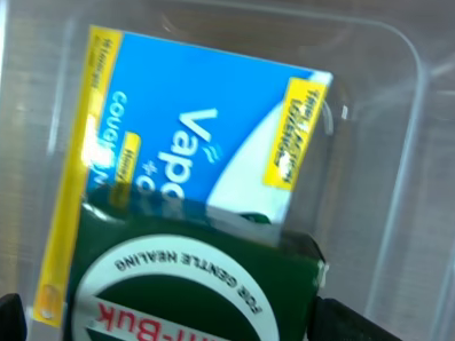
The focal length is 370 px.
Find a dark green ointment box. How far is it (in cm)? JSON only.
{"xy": [191, 296], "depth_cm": 9.5}
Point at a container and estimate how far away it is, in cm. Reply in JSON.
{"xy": [417, 37], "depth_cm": 17.7}
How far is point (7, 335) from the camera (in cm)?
8.3
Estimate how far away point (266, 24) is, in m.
0.19
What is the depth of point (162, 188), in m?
0.12
